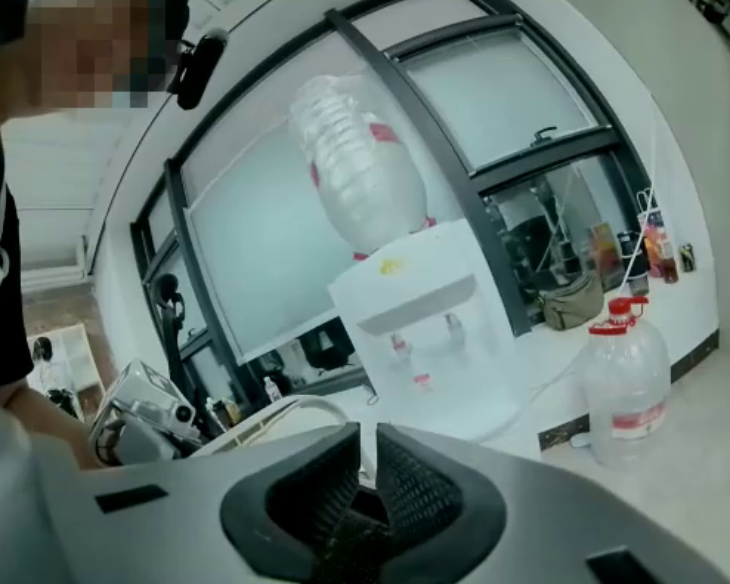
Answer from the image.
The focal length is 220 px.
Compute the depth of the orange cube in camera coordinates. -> I don't see any orange cube in this image.
What's the z-distance of point [305, 376] from the camera? -> 1.345 meters, roughly.
From this vantage point, how far off is the dispenser? -> About 0.439 meters from the camera.
Can you measure point [466, 280] to point [427, 411]? -> My estimate is 0.298 meters.
